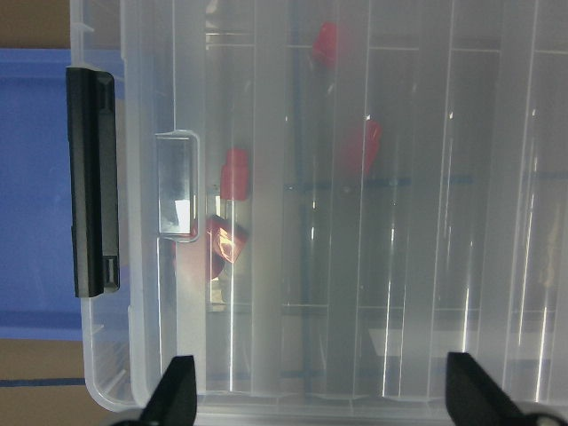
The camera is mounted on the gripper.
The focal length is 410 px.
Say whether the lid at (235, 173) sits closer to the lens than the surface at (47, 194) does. yes
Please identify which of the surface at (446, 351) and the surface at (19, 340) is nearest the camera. the surface at (446, 351)
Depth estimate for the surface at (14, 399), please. 52.4 cm
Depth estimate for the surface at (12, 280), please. 50.1 cm
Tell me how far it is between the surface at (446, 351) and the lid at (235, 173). 19.7 cm
